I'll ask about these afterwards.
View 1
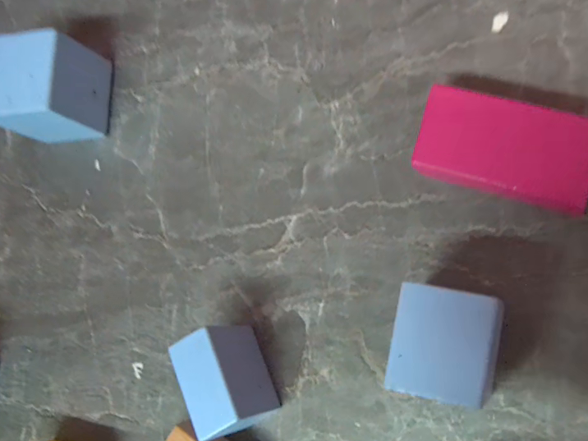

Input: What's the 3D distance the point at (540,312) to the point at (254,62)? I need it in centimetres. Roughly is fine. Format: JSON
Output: {"answer_cm": 14}
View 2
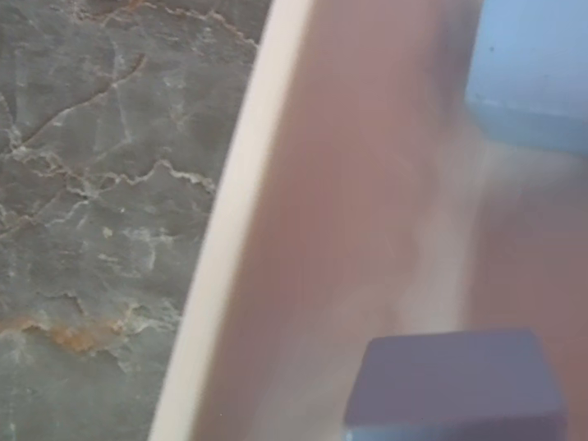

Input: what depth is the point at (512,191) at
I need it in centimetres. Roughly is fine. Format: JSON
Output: {"answer_cm": 12}
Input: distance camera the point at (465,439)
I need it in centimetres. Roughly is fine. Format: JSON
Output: {"answer_cm": 7}
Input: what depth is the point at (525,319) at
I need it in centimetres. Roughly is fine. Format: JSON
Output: {"answer_cm": 12}
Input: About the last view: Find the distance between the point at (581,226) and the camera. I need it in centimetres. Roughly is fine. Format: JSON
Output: {"answer_cm": 11}
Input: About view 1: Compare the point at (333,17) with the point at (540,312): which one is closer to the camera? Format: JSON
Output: {"answer": "point at (540,312)"}
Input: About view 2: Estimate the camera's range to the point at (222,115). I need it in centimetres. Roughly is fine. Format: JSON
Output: {"answer_cm": 16}
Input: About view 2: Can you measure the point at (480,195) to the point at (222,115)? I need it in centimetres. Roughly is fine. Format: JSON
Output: {"answer_cm": 7}
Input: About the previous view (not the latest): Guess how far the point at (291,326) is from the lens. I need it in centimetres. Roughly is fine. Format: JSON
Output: {"answer_cm": 21}
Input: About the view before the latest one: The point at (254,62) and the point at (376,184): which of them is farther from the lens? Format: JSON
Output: {"answer": "point at (254,62)"}
